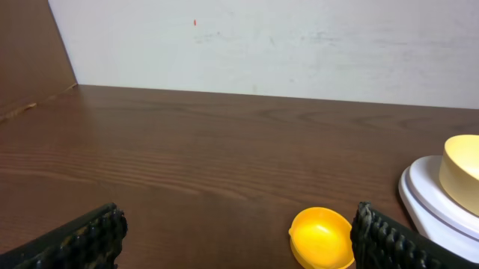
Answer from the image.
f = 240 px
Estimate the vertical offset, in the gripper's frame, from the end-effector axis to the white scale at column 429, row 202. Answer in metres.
down: 0.115 metres
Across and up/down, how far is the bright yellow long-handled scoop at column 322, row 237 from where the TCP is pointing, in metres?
right: 0.090 metres, down: 0.149 metres
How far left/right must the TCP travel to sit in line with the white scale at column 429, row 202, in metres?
right: 0.211 metres
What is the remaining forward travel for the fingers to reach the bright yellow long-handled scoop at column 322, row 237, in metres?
about 0.120 metres
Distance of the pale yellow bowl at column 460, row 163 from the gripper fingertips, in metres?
about 0.274 metres
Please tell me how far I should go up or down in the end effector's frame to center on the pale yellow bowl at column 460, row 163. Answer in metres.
down: 0.064 metres
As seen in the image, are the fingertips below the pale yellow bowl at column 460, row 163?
yes
